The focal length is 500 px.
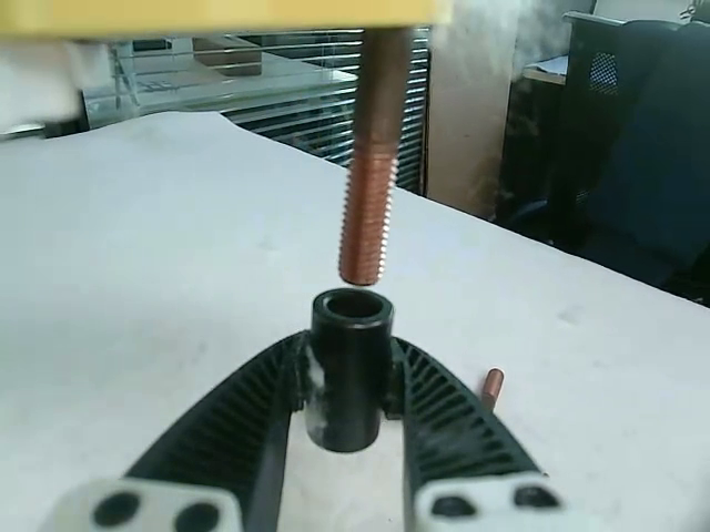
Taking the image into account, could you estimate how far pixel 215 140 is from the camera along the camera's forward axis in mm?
645

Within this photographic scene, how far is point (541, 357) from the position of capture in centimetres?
32.8

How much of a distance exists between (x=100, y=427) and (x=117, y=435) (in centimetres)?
1.1

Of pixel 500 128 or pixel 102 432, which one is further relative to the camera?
pixel 500 128

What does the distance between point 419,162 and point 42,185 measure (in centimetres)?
77.0

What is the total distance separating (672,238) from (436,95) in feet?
2.35

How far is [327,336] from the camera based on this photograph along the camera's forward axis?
11.6 cm

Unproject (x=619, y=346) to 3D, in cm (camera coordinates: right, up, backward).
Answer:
(17.4, -5.5, -34.5)

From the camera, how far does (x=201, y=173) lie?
21.46 inches

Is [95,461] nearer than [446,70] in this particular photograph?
Yes

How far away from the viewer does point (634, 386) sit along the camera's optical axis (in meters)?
0.31

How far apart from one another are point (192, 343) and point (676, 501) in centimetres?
27.8

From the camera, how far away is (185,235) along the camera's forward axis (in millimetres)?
428

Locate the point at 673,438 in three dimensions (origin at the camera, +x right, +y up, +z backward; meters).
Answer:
(0.171, -0.095, -0.278)

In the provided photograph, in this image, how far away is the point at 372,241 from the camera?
111 millimetres

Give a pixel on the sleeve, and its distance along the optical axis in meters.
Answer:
(351,389), 0.118 meters

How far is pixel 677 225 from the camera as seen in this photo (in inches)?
16.52

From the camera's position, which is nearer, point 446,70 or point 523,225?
point 523,225
